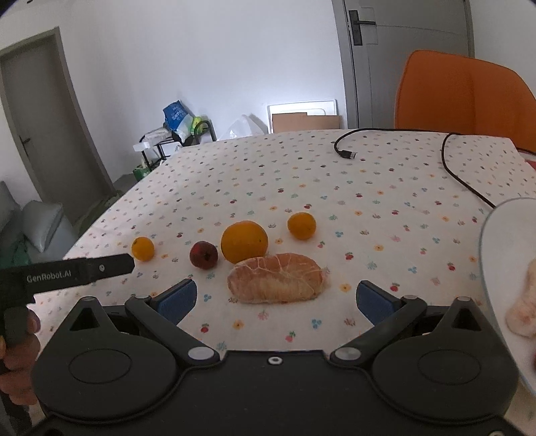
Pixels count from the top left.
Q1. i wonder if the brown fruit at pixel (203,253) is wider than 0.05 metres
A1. Nope

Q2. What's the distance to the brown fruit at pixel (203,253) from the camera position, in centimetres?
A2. About 20.7 centimetres

